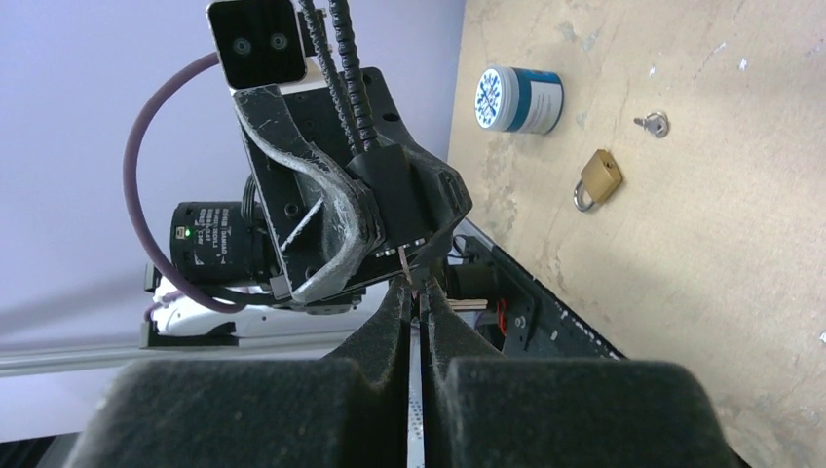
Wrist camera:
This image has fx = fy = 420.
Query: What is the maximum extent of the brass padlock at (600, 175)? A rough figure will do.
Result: 0.06 meters
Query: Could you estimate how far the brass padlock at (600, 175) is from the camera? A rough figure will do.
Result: 0.36 meters
